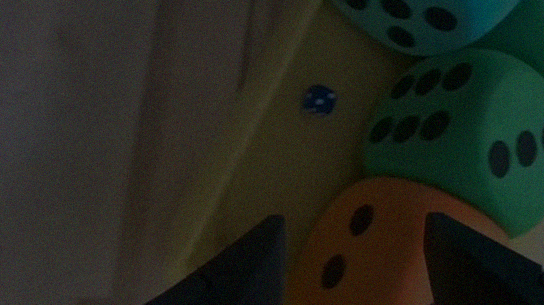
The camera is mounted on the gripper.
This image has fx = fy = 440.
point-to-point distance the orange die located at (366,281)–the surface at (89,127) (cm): 13
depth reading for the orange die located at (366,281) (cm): 18
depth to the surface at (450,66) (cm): 21
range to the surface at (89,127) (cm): 20
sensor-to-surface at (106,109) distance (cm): 20
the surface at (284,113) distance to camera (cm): 23
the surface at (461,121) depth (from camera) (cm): 19
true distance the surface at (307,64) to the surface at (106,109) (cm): 10
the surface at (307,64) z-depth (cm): 24
